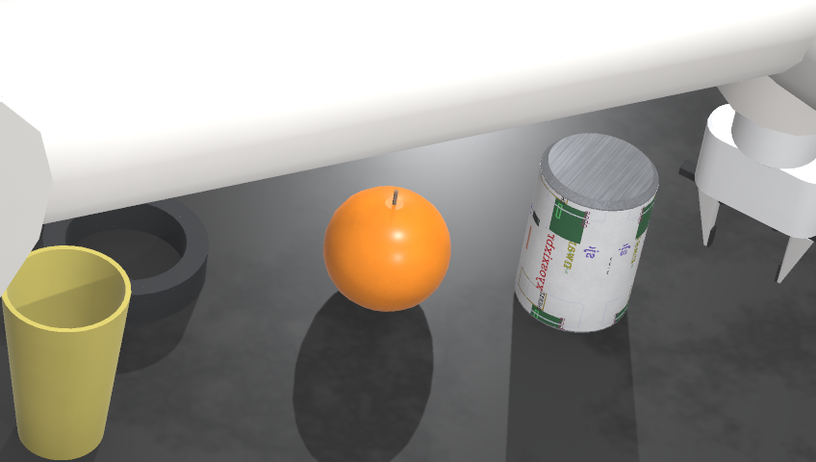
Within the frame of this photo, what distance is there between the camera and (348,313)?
1400 millimetres

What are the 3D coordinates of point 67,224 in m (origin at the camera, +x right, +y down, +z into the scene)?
(-0.214, -0.004, 1.394)

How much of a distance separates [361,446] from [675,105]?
43.4 centimetres

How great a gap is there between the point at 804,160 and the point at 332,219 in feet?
1.045

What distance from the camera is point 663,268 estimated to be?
1.473 meters

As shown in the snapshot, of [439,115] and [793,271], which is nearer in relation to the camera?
[439,115]

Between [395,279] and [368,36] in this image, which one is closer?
[368,36]

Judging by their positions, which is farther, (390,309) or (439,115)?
(390,309)

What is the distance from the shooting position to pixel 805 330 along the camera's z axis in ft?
4.734

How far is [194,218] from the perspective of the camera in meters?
1.414

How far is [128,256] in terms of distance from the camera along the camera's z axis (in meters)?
1.414

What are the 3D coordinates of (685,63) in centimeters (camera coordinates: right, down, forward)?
(12.8, -7.7, 102.0)

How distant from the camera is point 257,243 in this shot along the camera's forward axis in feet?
4.722

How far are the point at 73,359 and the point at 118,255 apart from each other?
20.9 cm

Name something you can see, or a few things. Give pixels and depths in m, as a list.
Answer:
- can (585, 232): 1.354 m

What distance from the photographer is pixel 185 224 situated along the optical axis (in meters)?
1.408

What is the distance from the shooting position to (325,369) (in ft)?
4.457

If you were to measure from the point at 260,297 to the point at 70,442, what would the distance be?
0.610 feet
